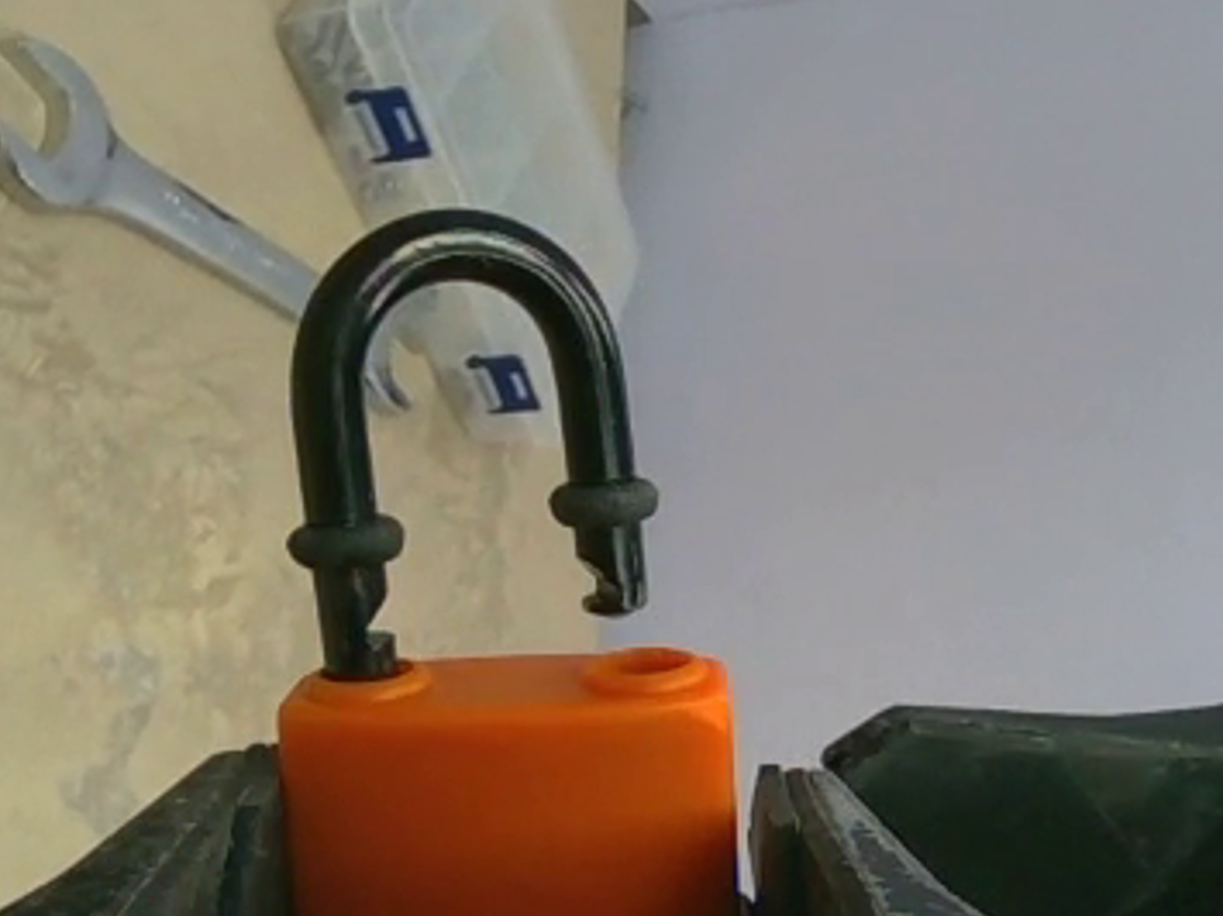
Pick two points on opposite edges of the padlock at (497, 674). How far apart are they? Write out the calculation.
Physical size ≈ 3.8 cm
Endpoints: (306, 679), (722, 670)
Apparent size = sqrt((722 - 306)^2 + (679 - 670)^2) = 416 px
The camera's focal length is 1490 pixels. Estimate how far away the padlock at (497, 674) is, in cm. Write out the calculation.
Depth = focal length * physical size / apparent size = 1490 * 3.8 / 416 = 13.6 cm
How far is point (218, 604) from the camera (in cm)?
47.0
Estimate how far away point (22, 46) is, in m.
0.39
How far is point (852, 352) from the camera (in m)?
0.79
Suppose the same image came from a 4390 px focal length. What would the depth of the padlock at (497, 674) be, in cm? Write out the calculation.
Depth = focal length * physical size / apparent size = 4390 * 3.8 / 416 = 40.1 cm
